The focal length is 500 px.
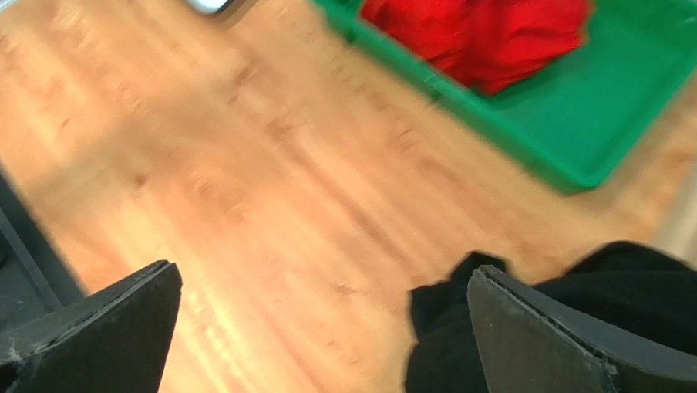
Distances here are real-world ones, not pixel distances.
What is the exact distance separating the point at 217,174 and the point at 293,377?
234 mm

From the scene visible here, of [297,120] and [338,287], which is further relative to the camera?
[297,120]

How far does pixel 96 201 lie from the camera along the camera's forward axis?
1.793 feet

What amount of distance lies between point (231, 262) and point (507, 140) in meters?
0.309

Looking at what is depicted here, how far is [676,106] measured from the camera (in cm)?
55.3

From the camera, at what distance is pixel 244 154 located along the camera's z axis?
1.834 ft

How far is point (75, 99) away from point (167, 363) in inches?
13.62

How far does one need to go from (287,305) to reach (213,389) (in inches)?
4.22

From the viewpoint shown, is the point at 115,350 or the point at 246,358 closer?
the point at 115,350

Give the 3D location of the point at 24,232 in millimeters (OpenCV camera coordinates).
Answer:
(-366, 41, 539)

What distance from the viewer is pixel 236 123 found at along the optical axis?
574 mm

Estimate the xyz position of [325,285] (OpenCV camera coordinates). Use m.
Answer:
(-0.023, 0.090, 0.500)

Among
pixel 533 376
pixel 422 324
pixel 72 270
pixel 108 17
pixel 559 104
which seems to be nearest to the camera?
pixel 533 376

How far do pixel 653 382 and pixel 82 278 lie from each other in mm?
558

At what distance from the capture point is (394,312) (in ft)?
1.597

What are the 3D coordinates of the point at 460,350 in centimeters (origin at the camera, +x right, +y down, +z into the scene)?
(7.2, 9.9, 32.0)

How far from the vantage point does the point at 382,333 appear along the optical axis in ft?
1.573

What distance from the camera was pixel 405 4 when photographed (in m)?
0.503

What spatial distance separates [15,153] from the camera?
577 mm

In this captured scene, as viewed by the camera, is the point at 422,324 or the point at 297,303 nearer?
the point at 422,324

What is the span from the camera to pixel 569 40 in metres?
0.534

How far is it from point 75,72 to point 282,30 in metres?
0.268

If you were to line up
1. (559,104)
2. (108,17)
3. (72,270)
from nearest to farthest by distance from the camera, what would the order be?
(72,270), (559,104), (108,17)
